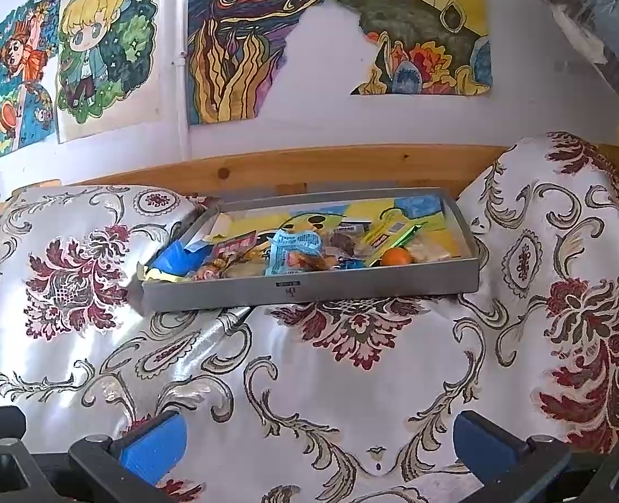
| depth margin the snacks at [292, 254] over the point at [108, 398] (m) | 0.10 |
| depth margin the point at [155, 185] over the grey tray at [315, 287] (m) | 0.28 |
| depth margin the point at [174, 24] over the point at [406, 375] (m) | 0.34 |
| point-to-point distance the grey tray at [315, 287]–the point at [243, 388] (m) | 0.12 |
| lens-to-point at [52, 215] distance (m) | 0.51 |
